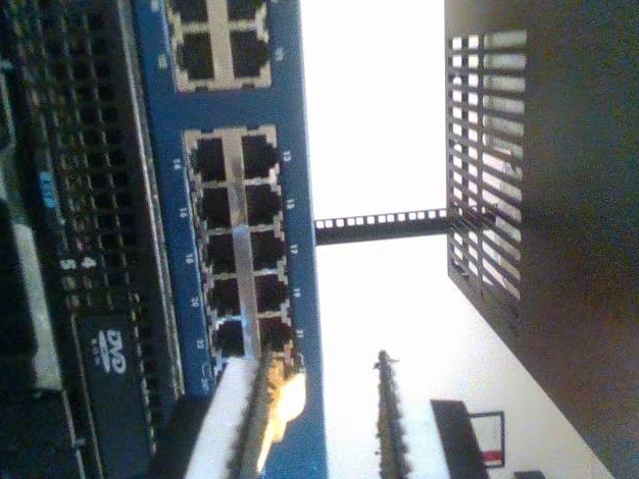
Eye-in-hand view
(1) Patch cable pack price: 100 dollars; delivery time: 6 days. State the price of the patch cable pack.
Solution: The patch cable pack costs 100 dollars.
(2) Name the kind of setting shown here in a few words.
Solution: An equipment rack with networking hardware
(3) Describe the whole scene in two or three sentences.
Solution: The view is turned sideways and shows a blue panel with rows of network ports beside dark, perforated equipment. Two gripper fingers reach in from the bottom, near a yellow-orange item at the ports. A bright white background and a dark slotted panel are on the right.
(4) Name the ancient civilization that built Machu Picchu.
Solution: The Inca
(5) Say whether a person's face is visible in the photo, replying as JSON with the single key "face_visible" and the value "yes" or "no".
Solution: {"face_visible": "no"}
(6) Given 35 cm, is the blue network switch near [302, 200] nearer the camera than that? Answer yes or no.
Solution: yes
